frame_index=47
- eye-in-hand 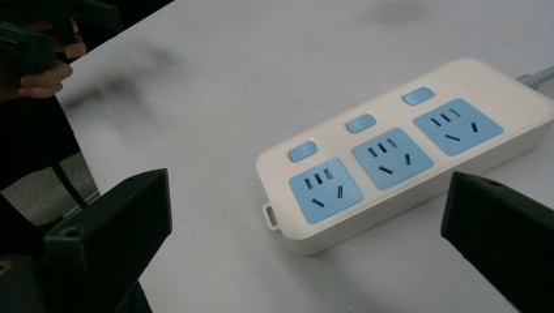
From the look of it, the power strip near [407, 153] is 16.1 centimeters from the camera.
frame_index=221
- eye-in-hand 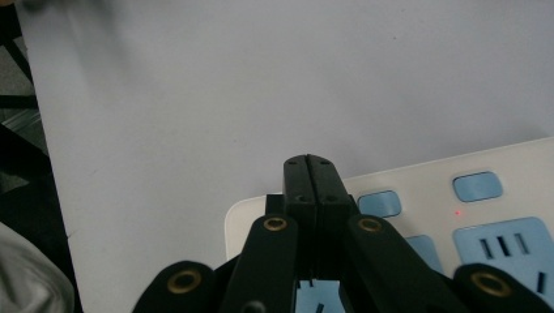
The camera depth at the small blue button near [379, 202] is 12.7 centimeters.
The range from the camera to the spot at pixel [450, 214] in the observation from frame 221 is 11.9 centimeters.
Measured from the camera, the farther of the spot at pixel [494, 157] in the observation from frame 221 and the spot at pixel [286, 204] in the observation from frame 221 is the spot at pixel [494, 157] in the observation from frame 221.
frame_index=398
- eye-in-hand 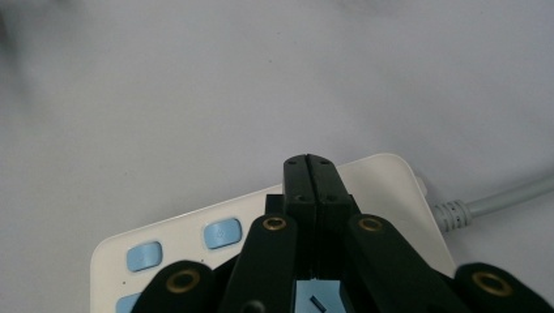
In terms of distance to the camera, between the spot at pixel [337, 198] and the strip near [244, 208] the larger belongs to the strip near [244, 208].
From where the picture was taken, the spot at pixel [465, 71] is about 16.3 centimeters away.
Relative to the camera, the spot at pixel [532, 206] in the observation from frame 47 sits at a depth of 6.7 centimeters.
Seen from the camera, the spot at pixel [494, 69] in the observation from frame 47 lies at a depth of 17.8 centimeters.
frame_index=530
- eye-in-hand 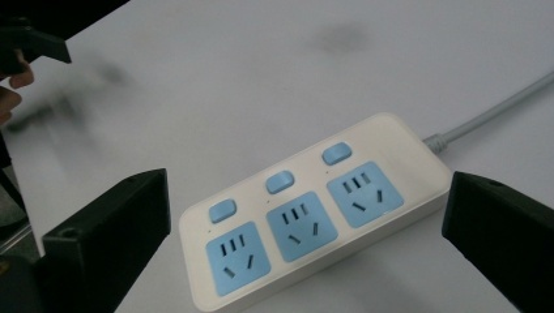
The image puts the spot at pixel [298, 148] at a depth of 23.4 centimeters.
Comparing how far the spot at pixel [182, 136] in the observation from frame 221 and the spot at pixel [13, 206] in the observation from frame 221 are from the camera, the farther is the spot at pixel [13, 206] in the observation from frame 221.
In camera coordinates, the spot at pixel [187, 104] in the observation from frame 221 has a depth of 20.8 centimeters.
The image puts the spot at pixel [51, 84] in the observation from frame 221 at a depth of 25.2 centimeters.
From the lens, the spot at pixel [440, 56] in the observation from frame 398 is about 16.9 centimeters away.
